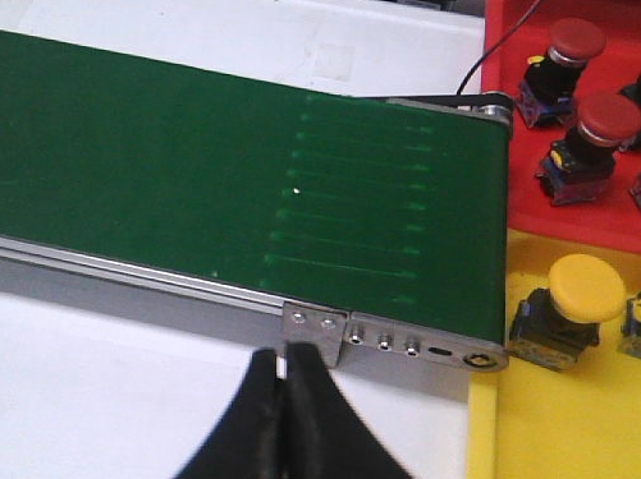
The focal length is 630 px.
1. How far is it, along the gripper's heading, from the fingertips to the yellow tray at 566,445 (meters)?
0.187 meters
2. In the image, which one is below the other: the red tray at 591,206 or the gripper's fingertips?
the gripper's fingertips
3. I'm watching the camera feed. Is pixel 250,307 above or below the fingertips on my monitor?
above
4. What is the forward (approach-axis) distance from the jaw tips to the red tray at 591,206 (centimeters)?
31.8 centimeters
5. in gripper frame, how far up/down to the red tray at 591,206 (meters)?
down by 0.071 meters
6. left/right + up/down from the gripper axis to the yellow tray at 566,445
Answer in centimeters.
right by 15.2 centimeters, down by 16.5 centimeters
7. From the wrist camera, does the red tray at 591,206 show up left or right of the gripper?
right
